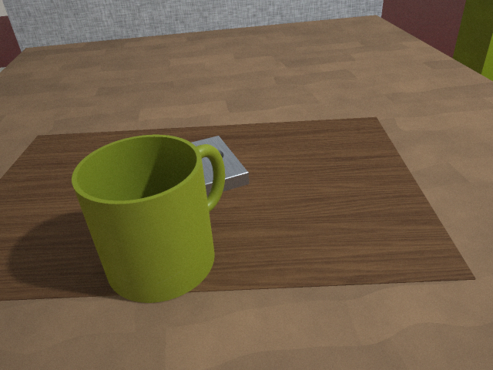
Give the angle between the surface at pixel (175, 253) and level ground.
90 deg
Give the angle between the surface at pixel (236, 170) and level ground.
1 deg
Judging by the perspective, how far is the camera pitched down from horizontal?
35 deg
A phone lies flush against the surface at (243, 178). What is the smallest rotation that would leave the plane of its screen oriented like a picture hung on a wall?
1 deg
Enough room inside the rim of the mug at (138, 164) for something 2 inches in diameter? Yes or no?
Yes
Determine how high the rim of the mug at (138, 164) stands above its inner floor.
3 inches
